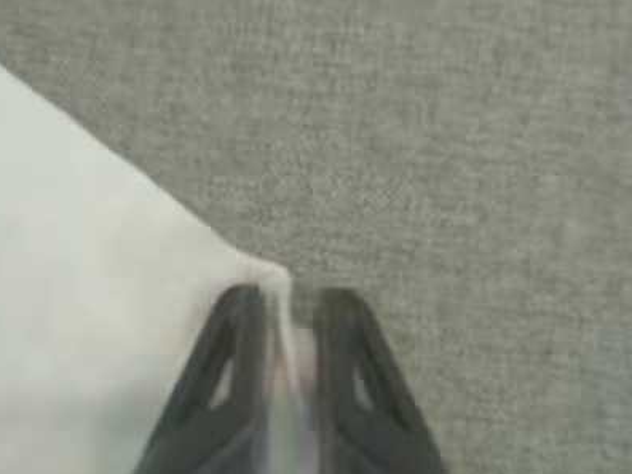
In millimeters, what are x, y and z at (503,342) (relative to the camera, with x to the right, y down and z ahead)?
(25, 14, 107)

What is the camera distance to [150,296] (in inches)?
3.92

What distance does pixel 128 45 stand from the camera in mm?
114

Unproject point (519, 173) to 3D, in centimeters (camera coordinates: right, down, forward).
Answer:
(2.9, -0.9, 11.4)

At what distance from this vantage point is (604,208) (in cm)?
11.4

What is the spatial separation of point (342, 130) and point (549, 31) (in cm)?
3.6

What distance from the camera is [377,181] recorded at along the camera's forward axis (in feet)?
0.367

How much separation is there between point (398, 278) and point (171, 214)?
0.105 ft

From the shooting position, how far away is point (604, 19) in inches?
4.83

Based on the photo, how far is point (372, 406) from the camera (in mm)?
83

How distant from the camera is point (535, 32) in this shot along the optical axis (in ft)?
0.396

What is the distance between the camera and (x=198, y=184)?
0.109m

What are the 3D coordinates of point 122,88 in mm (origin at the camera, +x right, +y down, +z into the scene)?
(-28, -22, 112)

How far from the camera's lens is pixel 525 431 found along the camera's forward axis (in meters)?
0.105
